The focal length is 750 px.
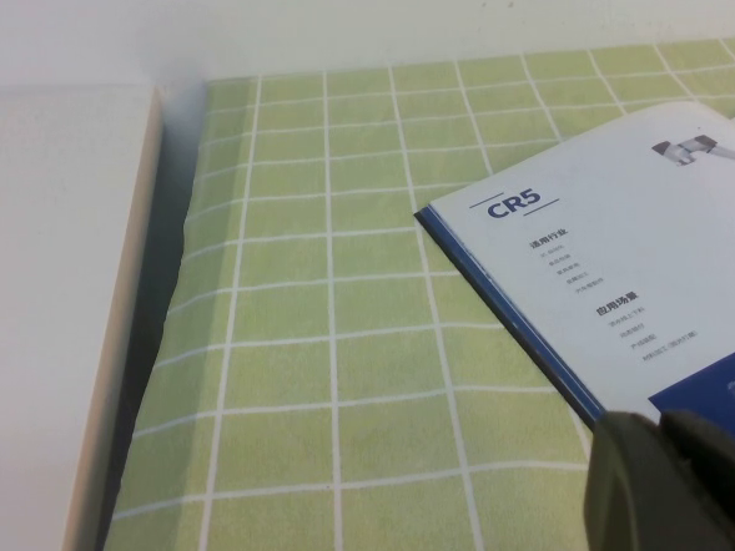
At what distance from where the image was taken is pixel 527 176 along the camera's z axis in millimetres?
442

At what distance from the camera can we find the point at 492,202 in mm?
423

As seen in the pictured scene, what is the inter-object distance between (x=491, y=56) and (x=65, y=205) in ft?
1.074

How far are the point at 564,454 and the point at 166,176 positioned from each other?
0.424 meters

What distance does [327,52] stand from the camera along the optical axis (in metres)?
0.565

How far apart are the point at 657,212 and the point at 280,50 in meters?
0.297

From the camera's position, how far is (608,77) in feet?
1.778

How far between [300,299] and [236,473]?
103 millimetres

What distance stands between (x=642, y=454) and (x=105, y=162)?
1.477ft

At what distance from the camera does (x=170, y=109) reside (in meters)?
0.582

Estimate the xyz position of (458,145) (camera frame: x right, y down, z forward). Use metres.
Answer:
(0.058, -0.083, 0.482)

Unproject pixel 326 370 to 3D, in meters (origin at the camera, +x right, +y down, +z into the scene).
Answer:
(-0.018, 0.043, 0.337)

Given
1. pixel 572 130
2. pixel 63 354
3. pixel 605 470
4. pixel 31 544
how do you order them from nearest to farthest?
1. pixel 605 470
2. pixel 31 544
3. pixel 63 354
4. pixel 572 130

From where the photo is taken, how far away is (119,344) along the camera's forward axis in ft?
1.228

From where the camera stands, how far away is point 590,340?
1.115 feet

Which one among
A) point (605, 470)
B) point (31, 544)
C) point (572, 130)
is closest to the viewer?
point (605, 470)

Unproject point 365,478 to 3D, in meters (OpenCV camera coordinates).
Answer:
(-0.001, 0.079, 0.292)

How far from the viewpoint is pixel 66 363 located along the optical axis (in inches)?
13.74

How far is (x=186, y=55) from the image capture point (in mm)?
555

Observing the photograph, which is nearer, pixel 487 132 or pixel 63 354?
pixel 63 354

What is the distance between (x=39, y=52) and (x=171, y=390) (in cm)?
33.4

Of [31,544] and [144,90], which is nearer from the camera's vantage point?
[31,544]

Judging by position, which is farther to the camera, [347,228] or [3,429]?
[347,228]
